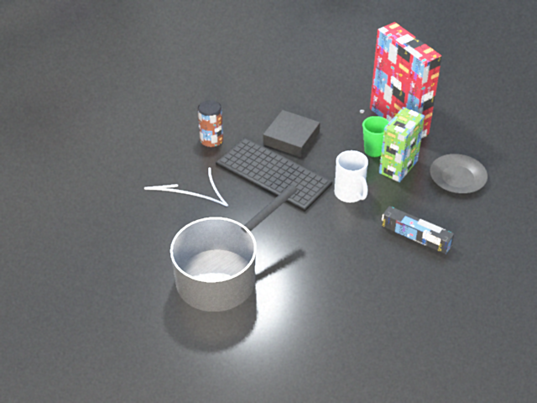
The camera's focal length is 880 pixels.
What's the distance from my viewpoint to point [192, 278]? Tell me briefly.

The depth of point [192, 278] is 6.6 ft.

What distance separates point [284, 2] from the keyboard seen at [273, 173]? Tell me briefly.

distance from point [284, 2] to the keyboard seen at [273, 173] is roughly 2.8 ft

How far away does the cup seen at [373, 135] sit from the point where this was shot? Tell me briefly.

The cup seen at [373, 135] is at a depth of 7.9 ft.

Compute the depth of the box seen at [404, 75] in camera coordinates. Tell me briefly.

The range from the camera to the box seen at [404, 75] is 7.9 ft.

